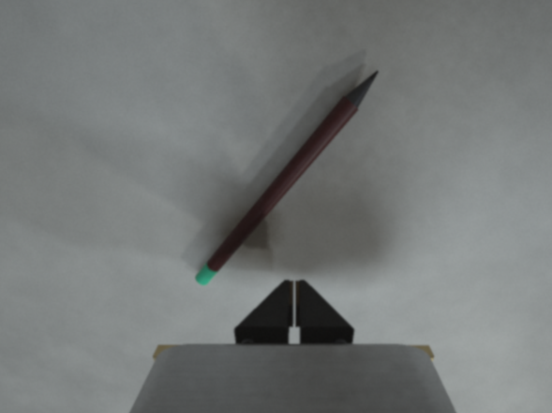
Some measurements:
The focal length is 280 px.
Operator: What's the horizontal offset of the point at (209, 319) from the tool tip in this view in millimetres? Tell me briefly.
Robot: Around 58 mm left.
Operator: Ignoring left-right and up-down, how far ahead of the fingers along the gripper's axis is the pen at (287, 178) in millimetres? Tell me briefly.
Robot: Roughly 7 mm ahead of the tips.
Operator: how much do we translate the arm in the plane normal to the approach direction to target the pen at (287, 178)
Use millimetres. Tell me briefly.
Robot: 3 mm left and 63 mm up, then it's aligned.
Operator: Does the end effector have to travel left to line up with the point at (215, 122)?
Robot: yes
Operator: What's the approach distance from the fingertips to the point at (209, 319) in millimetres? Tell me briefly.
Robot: I'd say 19 mm.
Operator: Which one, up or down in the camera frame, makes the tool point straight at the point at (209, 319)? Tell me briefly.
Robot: Go down.
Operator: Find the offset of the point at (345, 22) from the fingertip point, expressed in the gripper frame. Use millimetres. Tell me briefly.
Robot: 21 mm right, 125 mm up and 15 mm forward, gripper frame.
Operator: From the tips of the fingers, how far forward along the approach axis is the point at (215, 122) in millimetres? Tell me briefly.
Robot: Estimated 17 mm.
